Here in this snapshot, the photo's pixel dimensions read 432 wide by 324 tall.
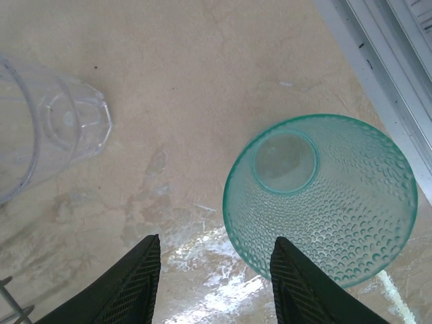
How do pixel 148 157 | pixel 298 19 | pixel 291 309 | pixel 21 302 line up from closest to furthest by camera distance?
pixel 291 309 → pixel 298 19 → pixel 148 157 → pixel 21 302

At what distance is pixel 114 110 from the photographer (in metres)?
0.212

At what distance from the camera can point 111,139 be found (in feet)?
0.710

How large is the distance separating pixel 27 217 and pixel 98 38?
0.557 feet

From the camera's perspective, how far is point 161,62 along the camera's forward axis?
7.91 inches

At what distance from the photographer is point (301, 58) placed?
190 millimetres

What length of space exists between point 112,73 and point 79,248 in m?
0.157

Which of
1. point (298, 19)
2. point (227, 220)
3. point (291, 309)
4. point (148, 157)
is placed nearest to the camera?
point (291, 309)

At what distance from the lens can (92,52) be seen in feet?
0.672

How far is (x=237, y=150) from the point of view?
0.207 meters

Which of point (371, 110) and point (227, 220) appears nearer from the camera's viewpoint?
point (227, 220)

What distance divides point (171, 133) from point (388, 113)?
17.0cm

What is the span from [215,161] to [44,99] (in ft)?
0.395

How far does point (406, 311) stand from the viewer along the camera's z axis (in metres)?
0.215

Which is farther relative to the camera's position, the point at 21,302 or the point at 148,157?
the point at 21,302

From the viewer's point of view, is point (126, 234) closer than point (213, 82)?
No

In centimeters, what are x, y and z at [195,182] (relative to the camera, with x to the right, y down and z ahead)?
(-1.5, 1.8, 21.5)

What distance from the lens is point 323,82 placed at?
0.626ft

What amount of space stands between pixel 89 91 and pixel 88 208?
0.328ft

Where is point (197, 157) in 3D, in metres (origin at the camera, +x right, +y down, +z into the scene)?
(-0.014, -0.003, 0.211)

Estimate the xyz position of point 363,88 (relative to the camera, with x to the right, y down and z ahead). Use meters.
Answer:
(0.106, -0.052, 0.189)

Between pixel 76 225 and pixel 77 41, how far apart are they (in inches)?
6.07

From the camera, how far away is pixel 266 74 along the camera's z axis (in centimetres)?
19.4
